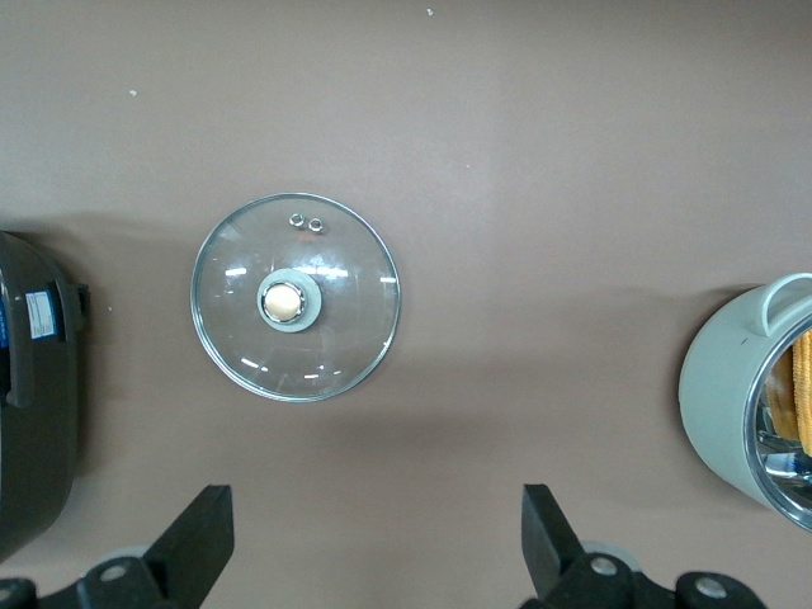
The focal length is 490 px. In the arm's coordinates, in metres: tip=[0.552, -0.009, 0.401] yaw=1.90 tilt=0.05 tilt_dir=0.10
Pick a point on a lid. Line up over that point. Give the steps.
Lid: at (297, 286)
Going straight down, the gripper lands at: (405, 317)
Offset right in the image ≈ -0.110 m
Offset up in the image ≈ 0.041 m
Image right, in the arm's axes = (cos(yaw), sin(yaw)) = (cos(1.90), sin(1.90)) = (-0.323, 0.946)
Image up, in the arm's axes = (-sin(yaw), cos(yaw)) = (-0.946, -0.323)
Move = offset right × image right + offset up × image up = -0.110 × (-0.323, 0.946) + 0.041 × (-0.946, -0.323) = (-0.003, -0.117) m
Goal = tip + move = (0.552, -0.009) + (-0.003, -0.117) = (0.549, -0.126) m
Distance to move = √((-0.003)² + (-0.117)²) = 0.117 m
Lined up to begin with (within 0.02 m)? 0.117 ≥ 0.02, so no
